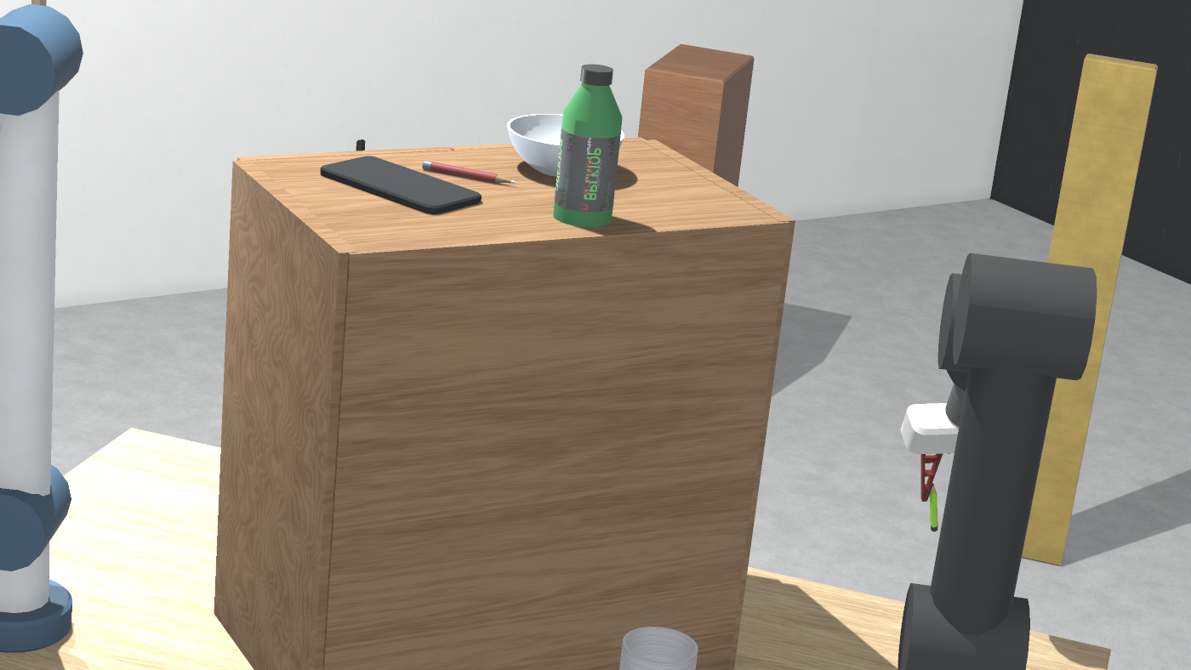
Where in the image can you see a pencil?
[933, 509]

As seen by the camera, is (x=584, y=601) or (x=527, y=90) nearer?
(x=584, y=601)

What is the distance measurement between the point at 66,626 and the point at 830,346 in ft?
10.703

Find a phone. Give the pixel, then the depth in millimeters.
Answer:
(401, 184), 2127 millimeters

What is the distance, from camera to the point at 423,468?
2.065 m

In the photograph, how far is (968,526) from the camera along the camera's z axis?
6.890ft

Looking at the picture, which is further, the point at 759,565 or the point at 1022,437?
the point at 759,565

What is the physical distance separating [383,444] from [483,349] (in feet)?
0.419

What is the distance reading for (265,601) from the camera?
2.199 m

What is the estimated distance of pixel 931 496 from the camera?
8.470 ft

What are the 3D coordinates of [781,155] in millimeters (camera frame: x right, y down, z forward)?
(519, -502, 6137)

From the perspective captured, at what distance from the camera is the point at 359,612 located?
208.9 centimetres

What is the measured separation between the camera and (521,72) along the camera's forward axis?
5.551 meters

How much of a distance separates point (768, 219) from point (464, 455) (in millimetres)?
381

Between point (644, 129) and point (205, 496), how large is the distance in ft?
6.381

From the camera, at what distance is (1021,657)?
7.004ft

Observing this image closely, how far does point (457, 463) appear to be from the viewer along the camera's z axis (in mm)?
2081

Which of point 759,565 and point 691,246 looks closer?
point 691,246

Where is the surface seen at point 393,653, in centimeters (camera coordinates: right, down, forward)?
(-19.5, 30.8, 212.5)
